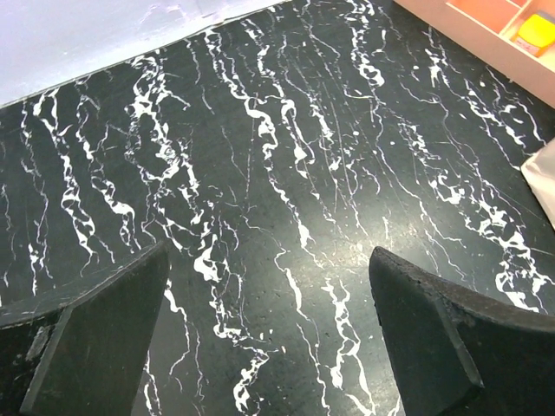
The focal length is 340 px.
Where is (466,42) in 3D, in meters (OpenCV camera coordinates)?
(0.273, -0.234, 0.468)

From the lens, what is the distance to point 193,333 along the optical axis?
0.392 metres

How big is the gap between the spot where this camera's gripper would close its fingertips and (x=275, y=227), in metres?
0.273

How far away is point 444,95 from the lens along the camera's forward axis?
18.04 inches

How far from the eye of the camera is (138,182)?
455 mm

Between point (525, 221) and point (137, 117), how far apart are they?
1.718 ft

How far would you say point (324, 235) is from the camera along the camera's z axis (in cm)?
41.4

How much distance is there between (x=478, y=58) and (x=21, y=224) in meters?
0.667

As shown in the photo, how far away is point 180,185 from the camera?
0.449 m

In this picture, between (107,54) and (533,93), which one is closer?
(533,93)

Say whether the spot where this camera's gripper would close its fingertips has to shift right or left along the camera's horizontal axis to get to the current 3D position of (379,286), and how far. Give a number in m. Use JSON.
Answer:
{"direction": "right", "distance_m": 0.045}

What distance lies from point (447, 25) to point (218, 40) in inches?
13.02

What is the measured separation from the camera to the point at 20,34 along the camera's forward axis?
17.80 inches

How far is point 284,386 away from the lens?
0.368 meters

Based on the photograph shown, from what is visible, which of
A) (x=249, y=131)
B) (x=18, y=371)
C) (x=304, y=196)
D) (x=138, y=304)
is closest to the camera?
(x=18, y=371)

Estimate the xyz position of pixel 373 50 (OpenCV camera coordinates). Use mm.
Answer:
(148, -231, 489)

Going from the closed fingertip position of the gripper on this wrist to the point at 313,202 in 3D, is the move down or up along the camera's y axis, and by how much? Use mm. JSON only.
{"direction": "up", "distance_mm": 29}

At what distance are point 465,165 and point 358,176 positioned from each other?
135mm

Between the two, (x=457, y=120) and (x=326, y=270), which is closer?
(x=326, y=270)

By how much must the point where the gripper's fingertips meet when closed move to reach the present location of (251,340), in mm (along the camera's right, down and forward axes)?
(-20, 129, 236)

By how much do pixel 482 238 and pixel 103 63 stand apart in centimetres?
58.2

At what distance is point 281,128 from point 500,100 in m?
0.295

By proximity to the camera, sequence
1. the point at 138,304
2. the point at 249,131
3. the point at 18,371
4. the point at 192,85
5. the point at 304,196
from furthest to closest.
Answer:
the point at 192,85 > the point at 249,131 > the point at 304,196 > the point at 138,304 > the point at 18,371

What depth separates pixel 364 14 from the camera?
20.07 inches

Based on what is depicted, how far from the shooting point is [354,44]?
49.5 centimetres

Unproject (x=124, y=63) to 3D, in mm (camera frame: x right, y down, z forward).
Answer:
(-225, -225, 518)

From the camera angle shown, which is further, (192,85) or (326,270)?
(192,85)
